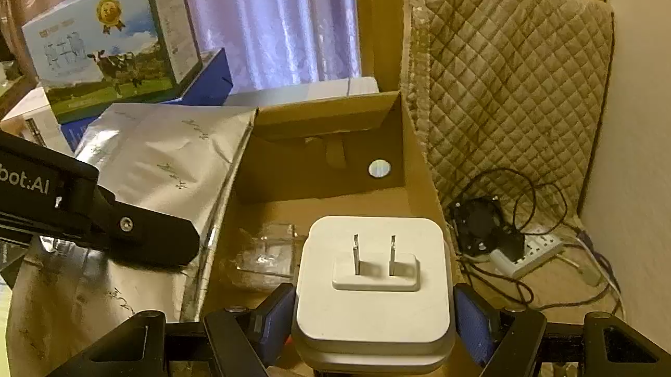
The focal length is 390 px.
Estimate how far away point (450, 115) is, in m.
0.699
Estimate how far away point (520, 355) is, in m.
0.072
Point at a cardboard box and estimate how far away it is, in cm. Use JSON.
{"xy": [121, 40], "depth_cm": 45.4}
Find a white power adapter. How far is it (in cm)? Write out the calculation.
Pixel: (373, 308)
Edge pixels: (296, 293), (451, 295)
Size in the image = sqrt((451 - 296)^2 + (295 - 293)^2) = 155 px
True size ≈ 5.2 cm
Distance from the camera = focal length * true size / size in the image = 390 * 5.2 / 155 = 13.1 cm
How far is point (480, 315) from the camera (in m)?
0.104
